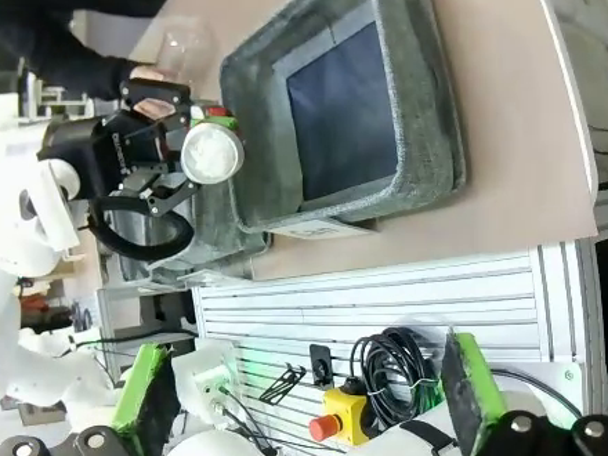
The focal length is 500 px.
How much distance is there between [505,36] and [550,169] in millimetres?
117

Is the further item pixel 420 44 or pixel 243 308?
pixel 243 308

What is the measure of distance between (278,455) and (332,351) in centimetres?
36.2

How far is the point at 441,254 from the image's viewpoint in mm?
460

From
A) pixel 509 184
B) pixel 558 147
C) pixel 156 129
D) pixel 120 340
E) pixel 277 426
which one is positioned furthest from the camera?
pixel 120 340

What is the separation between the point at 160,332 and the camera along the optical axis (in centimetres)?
269.9

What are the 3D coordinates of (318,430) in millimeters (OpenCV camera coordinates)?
(23, 308, 719)

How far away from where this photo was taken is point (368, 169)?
1.696 ft

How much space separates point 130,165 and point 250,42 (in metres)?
0.21

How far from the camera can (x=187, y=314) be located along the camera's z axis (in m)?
2.86

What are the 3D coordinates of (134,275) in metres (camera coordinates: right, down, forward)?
(-0.393, 0.112, 1.117)

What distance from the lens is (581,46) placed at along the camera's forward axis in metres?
1.01

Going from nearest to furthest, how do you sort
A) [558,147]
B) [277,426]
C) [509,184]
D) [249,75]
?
[558,147] < [509,184] < [249,75] < [277,426]

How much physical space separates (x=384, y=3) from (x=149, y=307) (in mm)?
2594

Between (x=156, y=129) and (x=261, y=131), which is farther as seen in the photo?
(x=261, y=131)

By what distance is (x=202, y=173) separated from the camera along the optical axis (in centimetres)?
39.8

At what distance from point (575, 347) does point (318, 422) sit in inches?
15.70

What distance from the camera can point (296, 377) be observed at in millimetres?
822

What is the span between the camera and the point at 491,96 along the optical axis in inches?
15.51

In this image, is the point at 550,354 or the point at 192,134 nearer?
the point at 192,134

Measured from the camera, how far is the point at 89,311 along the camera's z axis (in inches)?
103.19

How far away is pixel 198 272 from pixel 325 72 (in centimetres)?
38.8

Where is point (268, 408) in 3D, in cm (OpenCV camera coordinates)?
(-7.6, 39.5, 104.6)
